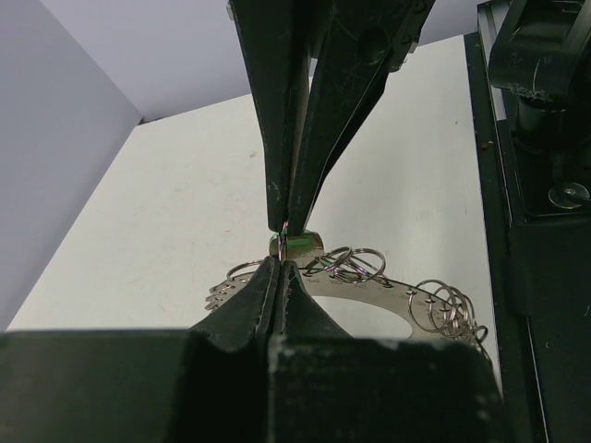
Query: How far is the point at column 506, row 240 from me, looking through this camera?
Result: I'd say 13.4 inches.
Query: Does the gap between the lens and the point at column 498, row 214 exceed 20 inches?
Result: No
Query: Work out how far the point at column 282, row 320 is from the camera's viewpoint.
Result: That's 3.4 inches.
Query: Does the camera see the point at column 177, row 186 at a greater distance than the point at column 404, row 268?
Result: Yes
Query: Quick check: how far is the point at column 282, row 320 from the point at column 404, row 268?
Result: Just about 11.8 inches.
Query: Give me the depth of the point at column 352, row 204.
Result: I'd say 17.3 inches.
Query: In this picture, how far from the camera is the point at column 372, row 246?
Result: 15.4 inches.
